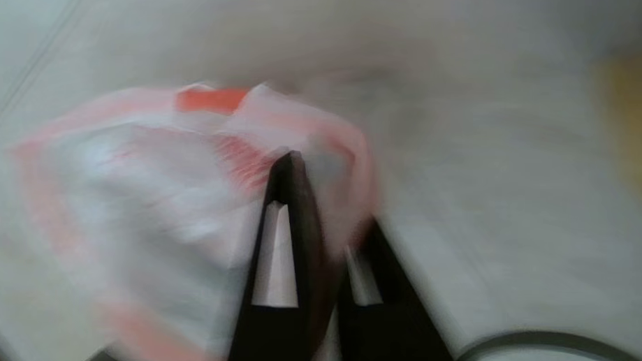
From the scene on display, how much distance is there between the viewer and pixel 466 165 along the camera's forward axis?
45.1 centimetres

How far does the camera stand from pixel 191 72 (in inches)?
20.77

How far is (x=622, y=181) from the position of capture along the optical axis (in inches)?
16.54

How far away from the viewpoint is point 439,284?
1.662 feet

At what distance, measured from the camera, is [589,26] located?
0.39 m

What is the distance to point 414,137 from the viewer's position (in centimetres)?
45.5

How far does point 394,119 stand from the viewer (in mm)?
455

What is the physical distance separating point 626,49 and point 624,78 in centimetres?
2.3

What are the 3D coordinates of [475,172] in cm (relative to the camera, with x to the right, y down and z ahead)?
(14.8, -0.7, 45.2)

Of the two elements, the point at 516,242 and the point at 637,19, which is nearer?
the point at 637,19

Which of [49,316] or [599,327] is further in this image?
[49,316]

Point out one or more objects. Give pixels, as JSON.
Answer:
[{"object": "new bag", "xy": [140, 212]}]

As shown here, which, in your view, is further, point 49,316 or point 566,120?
point 49,316

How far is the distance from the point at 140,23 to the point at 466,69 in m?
0.38

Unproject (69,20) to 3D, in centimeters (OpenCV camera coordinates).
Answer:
(-33.6, -21.4, 56.1)

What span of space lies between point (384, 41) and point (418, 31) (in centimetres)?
3.2

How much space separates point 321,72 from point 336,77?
0.054 feet

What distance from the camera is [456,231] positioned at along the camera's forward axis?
1.572ft
